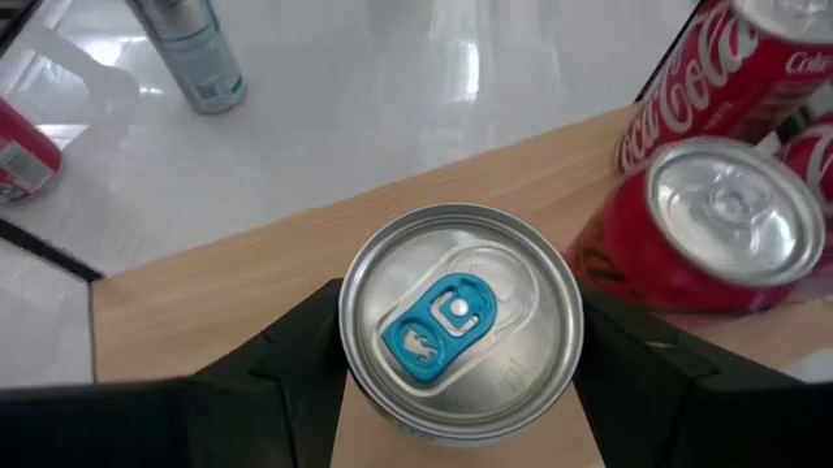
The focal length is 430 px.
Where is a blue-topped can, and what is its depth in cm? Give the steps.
Pixel: (461, 324)
Endpoints: (373, 236), (546, 409)
Span in the image = √((546 − 373)² + (409 − 236)²) = 245 px
Real span ≈ 5.0 cm
Depth = focal length × real span ÷ span in the image = 430 × 5.0 ÷ 245 = 8.8 cm
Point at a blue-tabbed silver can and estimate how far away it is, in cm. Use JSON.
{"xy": [180, 24], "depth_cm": 29.8}
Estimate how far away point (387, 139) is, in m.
0.36
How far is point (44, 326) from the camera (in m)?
0.28
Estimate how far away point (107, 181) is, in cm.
33.7
